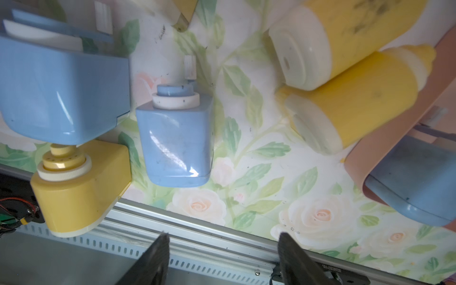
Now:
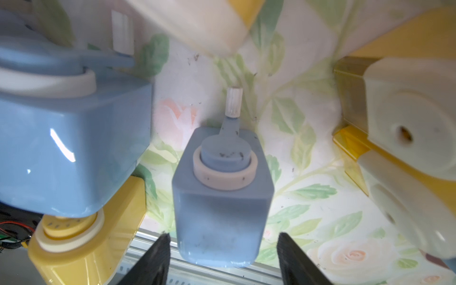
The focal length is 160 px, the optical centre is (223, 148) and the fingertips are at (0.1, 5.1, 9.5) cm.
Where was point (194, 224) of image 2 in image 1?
[153, 141]
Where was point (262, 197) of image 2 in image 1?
[198, 113]
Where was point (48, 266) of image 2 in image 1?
[46, 191]
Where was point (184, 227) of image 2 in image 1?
[146, 146]
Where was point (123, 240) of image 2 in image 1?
[109, 194]
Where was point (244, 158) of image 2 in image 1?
[184, 87]
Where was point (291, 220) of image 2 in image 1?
[258, 180]
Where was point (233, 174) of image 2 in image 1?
[176, 97]
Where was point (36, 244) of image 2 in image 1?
[36, 176]
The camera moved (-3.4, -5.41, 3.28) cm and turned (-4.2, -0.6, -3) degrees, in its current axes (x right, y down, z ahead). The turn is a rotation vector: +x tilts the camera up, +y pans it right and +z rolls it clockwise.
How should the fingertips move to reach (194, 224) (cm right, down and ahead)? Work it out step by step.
In image 1: (153, 141)
Lens distortion: small
With the camera's turn undone = (153, 141) rotated by (4.2, 0.6, 3) degrees = (155, 126)
Parallax in y = 126 − 224 = -98 px
Pixels from centre = 126 − 148 = -22 px
Depth = (focal length × move down − pixels from centre × move ahead) ÷ parallax = (160 × (-5.41) − (-22) × 3.28) ÷ (-98) = (-865.6 − (-72.16)) ÷ (-98) = -793.44 ÷ (-98) = 8.1 cm
Right of the camera ≈ -1.5 cm
Down from the camera ≈ 3.6 cm
Offset = (right, down, depth) − fingertips = (-1.5, 3.6, 8.1) − (0.1, 5.1, 9.5) = (-1.6, -1.5, -1.4) cm
Is that point where the fingertips would close? no
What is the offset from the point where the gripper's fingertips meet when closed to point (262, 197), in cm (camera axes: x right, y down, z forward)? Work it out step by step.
In image 1: (198, 113)
Lens distortion: small
With the camera's turn undone = (198, 113) rotated by (4.2, 0.6, 3) degrees = (201, 99)
Parallax in y = 99 − 197 = -98 px
Pixels from centre = 99 − 148 = -49 px
Depth = (focal length × move down − pixels from centre × move ahead) ÷ parallax = (160 × (-5.41) − (-49) × 3.28) ÷ (-98) = (-865.6 − (-160.72)) ÷ (-98) = -704.88 ÷ (-98) = 7.2 cm
Right of the camera = (x − centre x) × depth ÷ focal length = (262 − 223) × 7.2 ÷ 160 = 1.8 cm
Down from the camera = (y − centre y) × depth ÷ focal length = (197 − 148) × 7.2 ÷ 160 = 2.2 cm
Offset = (right, down, depth) − fingertips = (1.8, 2.2, 7.2) − (0.1, 5.1, 9.5) = (1.7, -2.9, -2.3) cm
Is that point where the fingertips would close? no
